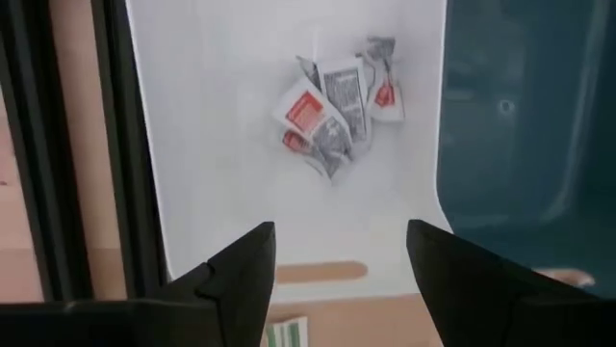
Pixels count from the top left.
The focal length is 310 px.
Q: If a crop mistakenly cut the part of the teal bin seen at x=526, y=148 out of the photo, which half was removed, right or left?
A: right
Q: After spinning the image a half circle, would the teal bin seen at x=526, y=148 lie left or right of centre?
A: left
